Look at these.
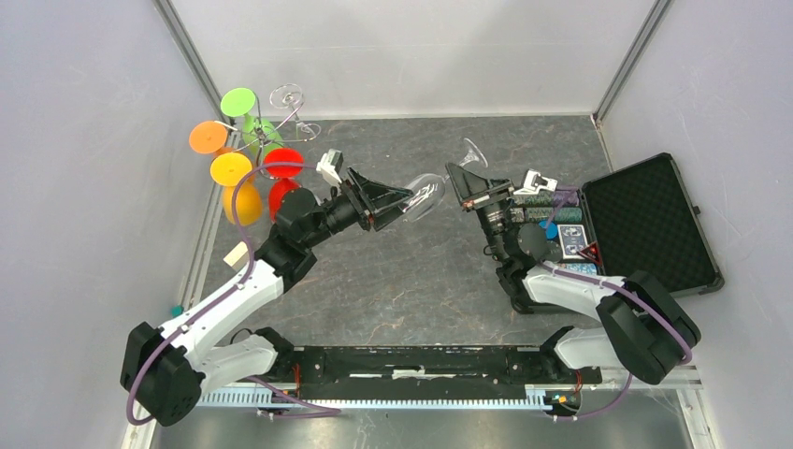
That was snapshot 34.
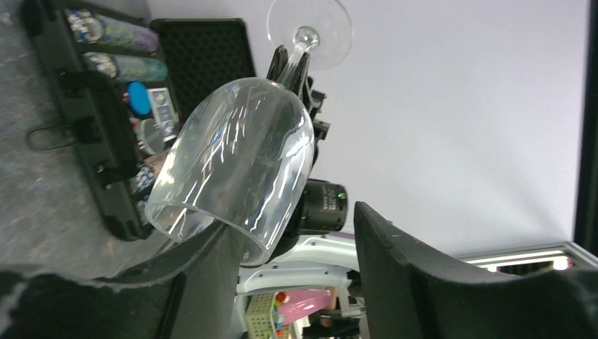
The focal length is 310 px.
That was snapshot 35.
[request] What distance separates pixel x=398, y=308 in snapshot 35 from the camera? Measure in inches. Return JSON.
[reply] {"estimate_in": 3.1}
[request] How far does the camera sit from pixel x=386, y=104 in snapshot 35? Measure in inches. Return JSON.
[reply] {"estimate_in": 28.7}
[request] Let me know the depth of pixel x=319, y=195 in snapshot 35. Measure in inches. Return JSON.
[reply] {"estimate_in": 12.9}
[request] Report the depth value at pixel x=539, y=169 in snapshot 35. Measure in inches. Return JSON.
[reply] {"estimate_in": 29.4}
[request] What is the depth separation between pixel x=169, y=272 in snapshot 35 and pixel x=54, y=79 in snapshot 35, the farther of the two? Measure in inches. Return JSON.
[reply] {"estimate_in": 11.8}
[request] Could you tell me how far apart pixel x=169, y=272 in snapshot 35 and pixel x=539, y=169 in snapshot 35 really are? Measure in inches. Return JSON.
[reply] {"estimate_in": 36.0}
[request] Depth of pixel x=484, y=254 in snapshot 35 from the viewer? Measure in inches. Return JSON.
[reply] {"estimate_in": 32.4}
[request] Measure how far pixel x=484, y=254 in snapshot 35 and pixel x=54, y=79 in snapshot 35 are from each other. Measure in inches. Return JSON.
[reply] {"estimate_in": 38.4}
